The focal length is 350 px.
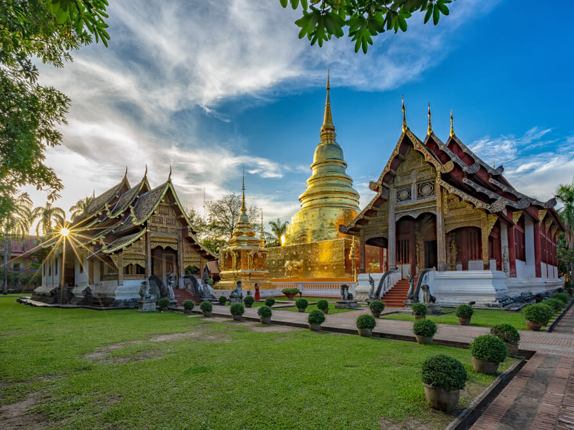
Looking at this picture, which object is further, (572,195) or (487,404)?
(572,195)

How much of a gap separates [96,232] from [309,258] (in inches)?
616

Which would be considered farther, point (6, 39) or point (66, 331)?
point (66, 331)

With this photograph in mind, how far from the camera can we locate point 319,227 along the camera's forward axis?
97.2 feet

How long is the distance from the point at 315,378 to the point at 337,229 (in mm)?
24689

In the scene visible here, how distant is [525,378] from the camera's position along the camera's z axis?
490cm

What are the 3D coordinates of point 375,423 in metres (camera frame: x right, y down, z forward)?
(0.89, 2.09, 3.46)

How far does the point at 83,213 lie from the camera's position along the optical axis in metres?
22.2

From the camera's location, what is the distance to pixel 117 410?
157 inches

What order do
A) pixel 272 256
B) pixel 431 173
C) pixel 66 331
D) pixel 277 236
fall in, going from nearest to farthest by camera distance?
1. pixel 66 331
2. pixel 431 173
3. pixel 272 256
4. pixel 277 236

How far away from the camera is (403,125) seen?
1731cm

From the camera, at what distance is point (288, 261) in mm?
30410

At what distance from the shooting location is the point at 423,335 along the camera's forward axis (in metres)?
7.19

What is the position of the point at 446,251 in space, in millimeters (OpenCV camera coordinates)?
(7695, 1771, 16498)

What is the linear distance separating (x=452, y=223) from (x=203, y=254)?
513 inches

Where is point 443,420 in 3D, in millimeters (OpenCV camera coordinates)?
(1643, 2152, 3582)

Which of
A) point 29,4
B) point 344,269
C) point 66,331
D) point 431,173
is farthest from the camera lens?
point 344,269

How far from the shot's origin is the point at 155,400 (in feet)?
14.1

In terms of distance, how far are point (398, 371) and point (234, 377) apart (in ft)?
8.07

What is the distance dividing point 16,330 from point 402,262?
54.6 ft

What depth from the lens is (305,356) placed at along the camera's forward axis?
626 cm

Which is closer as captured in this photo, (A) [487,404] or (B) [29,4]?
(A) [487,404]

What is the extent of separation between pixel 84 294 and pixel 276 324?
12.5 m
